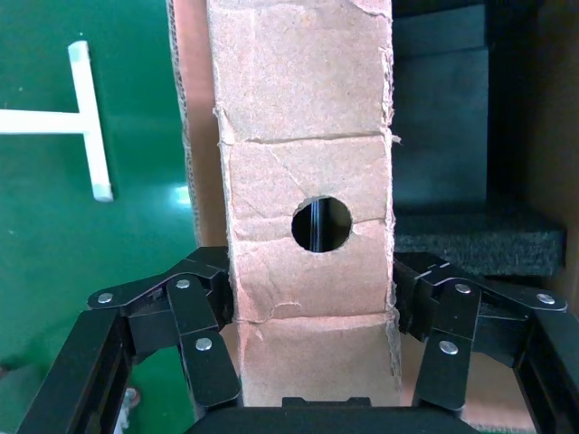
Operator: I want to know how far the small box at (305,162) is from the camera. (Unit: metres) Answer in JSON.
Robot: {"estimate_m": 0.118}
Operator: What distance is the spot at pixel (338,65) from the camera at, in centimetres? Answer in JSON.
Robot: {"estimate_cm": 11.4}
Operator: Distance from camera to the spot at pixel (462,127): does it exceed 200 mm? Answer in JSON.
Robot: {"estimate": true}
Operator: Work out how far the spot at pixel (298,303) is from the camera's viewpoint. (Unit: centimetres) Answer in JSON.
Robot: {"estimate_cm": 12.6}
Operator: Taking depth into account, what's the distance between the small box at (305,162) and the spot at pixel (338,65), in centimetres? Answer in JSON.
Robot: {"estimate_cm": 2.9}
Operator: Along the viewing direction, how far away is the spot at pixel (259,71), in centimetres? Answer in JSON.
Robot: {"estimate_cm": 11.4}
